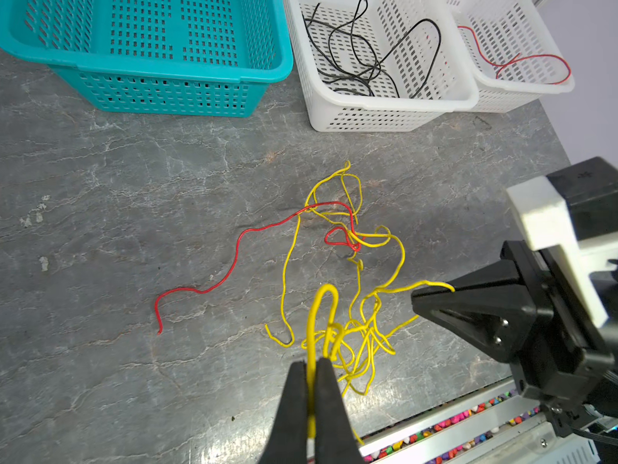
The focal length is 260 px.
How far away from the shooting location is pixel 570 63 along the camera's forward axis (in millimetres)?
626

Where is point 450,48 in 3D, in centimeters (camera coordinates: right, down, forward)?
(21.8, -26.6, 40.3)

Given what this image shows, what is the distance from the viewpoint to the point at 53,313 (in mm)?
251

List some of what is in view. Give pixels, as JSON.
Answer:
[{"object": "basket red cable", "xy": [531, 57]}, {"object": "yellow cables", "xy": [355, 333]}]

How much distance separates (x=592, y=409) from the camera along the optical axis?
39.0cm

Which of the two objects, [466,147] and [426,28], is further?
[466,147]

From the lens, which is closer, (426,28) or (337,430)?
(337,430)

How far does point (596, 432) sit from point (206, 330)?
57.3 cm

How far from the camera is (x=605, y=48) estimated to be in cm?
57.3

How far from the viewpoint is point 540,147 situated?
0.58 meters

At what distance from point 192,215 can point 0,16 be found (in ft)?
0.71

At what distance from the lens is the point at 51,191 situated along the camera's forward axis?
279 mm

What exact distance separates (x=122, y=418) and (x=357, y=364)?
0.810 feet

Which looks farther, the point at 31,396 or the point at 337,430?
the point at 31,396

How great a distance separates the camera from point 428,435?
1.081ft

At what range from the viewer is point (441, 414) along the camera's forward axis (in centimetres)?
33.9

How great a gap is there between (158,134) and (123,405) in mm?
286

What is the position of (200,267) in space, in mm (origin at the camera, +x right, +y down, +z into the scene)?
(-126, 38, 302)
